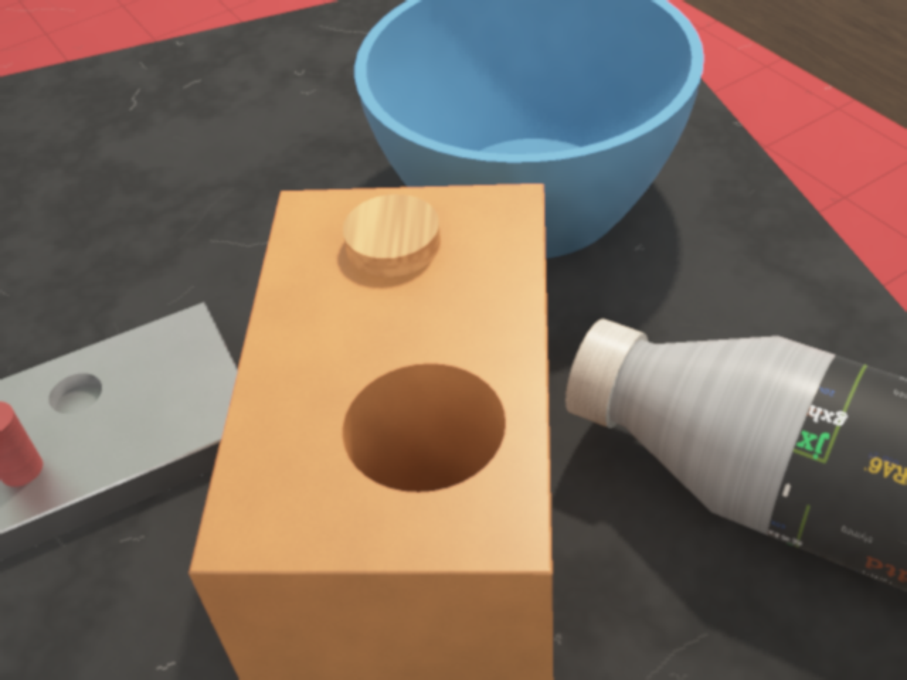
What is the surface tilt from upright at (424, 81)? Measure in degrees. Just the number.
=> 21
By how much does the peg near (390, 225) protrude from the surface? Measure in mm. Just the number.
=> 7
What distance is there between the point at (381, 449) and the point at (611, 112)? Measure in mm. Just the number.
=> 197
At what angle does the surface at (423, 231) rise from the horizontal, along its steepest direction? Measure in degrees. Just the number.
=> 0
